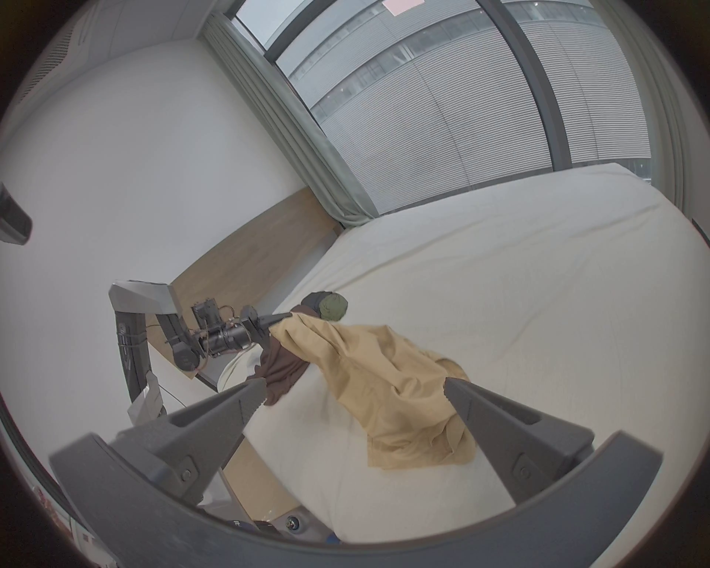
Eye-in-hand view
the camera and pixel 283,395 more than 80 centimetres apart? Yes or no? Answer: No
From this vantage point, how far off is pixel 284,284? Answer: The depth is 115.7 centimetres.
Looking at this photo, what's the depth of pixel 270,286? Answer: 108.8 centimetres.
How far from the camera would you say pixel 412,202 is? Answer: 127.0 centimetres, roughly.
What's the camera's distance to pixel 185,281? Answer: Pixel 185,281 sits about 76.1 centimetres away.
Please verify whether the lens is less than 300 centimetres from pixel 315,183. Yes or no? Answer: Yes
